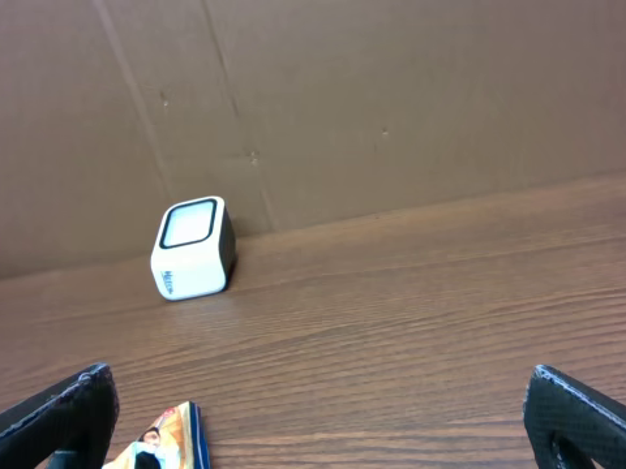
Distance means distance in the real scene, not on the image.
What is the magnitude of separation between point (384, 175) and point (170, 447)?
1.481ft

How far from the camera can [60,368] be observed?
466mm

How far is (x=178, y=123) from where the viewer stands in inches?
24.20

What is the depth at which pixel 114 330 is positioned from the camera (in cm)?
51.4

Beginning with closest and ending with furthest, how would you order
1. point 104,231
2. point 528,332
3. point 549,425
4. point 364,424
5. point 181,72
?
point 549,425, point 364,424, point 528,332, point 181,72, point 104,231

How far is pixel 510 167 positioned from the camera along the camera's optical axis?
584mm

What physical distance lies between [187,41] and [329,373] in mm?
463

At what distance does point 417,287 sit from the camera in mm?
440

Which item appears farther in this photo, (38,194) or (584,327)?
(38,194)

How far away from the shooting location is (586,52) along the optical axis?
1.670ft

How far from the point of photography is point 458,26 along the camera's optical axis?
513mm

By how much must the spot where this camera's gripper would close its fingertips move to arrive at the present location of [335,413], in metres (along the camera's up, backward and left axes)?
(-0.101, -0.225, -0.016)

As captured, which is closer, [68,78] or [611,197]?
[611,197]

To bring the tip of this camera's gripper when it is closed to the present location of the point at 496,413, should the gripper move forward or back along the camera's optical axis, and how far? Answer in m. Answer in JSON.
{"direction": "forward", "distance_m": 0.190}

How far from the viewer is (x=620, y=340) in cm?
31.4

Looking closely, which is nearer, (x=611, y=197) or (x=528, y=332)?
(x=528, y=332)

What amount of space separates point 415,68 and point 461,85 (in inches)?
2.51

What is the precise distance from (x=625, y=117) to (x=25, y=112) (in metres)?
0.844

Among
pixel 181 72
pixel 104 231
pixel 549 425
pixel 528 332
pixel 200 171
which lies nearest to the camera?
pixel 549 425

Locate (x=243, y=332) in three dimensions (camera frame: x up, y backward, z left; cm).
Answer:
(-10.3, -44.3, 7.3)

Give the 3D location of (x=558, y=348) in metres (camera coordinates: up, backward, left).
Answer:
(-0.088, -0.321, -0.190)

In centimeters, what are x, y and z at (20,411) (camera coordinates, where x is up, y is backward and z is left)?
(-2.9, -7.0, 4.9)

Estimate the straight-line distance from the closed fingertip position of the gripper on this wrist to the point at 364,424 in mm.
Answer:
237

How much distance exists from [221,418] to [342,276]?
21.3cm

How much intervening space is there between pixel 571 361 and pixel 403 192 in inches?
13.90

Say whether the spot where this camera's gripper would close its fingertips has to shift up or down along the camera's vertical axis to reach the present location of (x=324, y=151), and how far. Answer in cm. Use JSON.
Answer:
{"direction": "up", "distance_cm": 15.3}

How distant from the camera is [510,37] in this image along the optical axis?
1.679ft
